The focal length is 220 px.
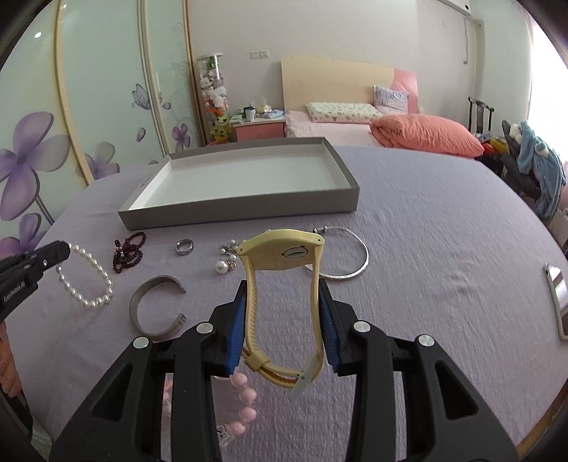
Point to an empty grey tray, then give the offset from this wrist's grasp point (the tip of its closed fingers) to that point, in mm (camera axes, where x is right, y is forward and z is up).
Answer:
[241, 213], offset (-51, 130, 57)

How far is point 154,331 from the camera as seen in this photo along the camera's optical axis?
0.157 metres

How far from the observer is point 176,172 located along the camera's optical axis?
0.399m

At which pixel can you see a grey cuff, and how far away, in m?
(142, 302), 0.180 m

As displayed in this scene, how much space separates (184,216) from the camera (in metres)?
0.257

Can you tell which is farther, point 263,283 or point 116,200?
point 116,200

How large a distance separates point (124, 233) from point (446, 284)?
0.420m

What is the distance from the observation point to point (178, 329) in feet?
0.523

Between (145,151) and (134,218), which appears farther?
(145,151)

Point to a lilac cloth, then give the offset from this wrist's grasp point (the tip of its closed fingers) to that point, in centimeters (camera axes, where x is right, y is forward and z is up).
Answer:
[426,284], offset (14.0, 4.9, -1.7)

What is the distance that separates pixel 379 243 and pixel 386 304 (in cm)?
7.7

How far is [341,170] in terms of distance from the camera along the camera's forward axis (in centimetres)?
30.6

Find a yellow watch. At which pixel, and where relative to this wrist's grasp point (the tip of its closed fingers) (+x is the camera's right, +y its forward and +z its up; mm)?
[280, 252], offset (-3, -9, 24)

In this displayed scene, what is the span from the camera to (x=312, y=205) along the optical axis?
0.845 ft

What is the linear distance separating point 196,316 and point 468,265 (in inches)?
11.65

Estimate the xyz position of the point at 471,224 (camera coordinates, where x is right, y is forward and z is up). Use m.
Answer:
(0.283, 0.239, 0.010)

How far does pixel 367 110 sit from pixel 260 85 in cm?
107.3

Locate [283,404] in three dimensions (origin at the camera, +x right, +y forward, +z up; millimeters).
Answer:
(0, 116, -119)

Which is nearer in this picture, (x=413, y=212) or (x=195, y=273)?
(x=195, y=273)

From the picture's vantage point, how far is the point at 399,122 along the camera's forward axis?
1.047m

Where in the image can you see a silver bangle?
(355,259)

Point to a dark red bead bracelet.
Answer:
[130,251]

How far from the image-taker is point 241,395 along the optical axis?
11.5 cm
